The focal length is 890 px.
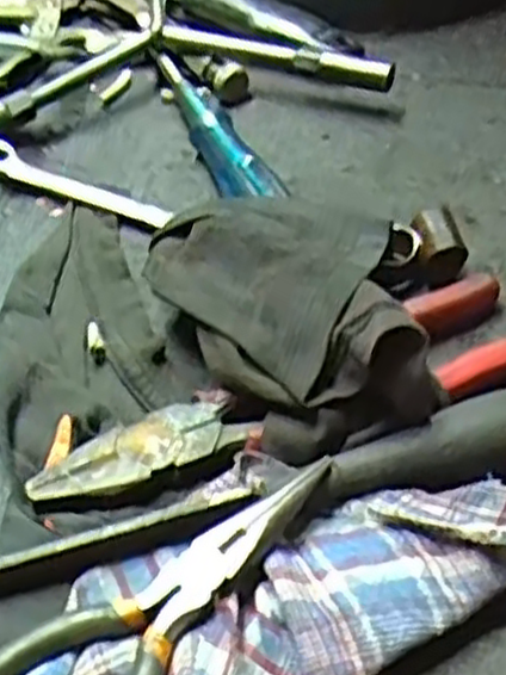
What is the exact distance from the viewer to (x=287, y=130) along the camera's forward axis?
470 millimetres

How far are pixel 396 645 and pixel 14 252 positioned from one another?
10.05 inches

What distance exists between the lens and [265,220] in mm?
351

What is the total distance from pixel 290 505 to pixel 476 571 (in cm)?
5.9

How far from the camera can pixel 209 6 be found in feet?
1.760

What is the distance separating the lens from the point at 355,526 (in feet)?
0.970

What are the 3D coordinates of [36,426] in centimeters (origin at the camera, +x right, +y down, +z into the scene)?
(-8.0, 3.3, 32.1)

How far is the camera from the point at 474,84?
49.4cm

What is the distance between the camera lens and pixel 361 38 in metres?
0.515

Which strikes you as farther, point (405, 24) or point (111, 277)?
point (405, 24)

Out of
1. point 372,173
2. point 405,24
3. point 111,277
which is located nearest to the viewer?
point 111,277

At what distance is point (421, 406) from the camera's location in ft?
0.992

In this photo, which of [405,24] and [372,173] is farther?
[405,24]

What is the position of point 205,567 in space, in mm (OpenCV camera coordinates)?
(-14, 71, 269)

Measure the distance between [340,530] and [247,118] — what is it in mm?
258

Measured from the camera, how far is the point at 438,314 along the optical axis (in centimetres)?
36.6

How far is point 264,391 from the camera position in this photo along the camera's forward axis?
314 mm

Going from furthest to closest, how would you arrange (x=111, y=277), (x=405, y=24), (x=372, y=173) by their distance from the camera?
1. (x=405, y=24)
2. (x=372, y=173)
3. (x=111, y=277)

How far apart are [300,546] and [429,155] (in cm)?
23.6

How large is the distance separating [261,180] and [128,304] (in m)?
0.079

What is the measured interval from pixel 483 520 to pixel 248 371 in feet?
0.313

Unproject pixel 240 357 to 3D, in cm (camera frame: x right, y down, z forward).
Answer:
(-0.5, 0.8, 32.2)
